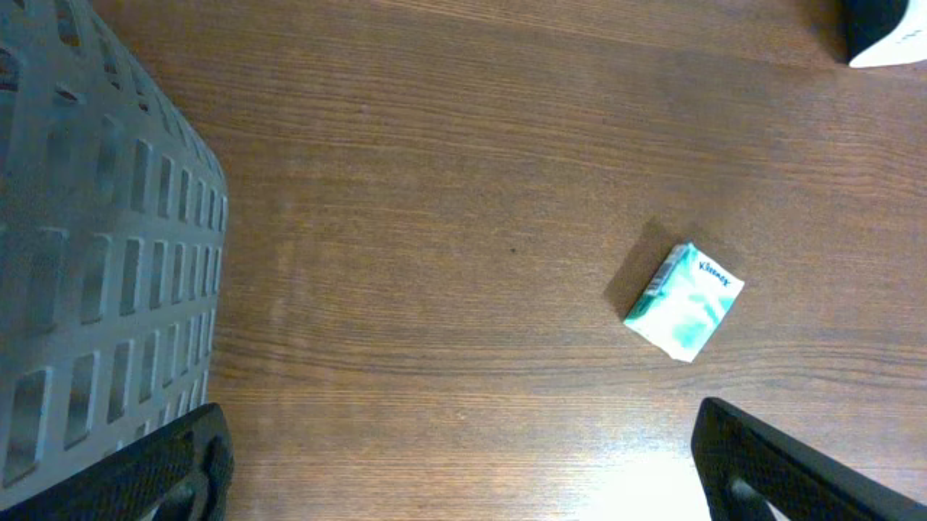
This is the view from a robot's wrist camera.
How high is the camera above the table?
13.6 in
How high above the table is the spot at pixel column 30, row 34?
8.9 in
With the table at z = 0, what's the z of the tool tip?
9.9 in
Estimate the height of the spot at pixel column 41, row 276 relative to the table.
8.4 in
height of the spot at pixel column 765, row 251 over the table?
0.0 in
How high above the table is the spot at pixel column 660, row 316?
1.1 in
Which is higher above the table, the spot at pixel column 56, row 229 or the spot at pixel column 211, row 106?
The spot at pixel column 56, row 229
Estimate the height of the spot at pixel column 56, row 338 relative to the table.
8.1 in
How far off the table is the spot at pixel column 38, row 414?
8.2 in
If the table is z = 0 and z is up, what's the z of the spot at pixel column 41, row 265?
8.5 in
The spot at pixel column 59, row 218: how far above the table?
8.3 in
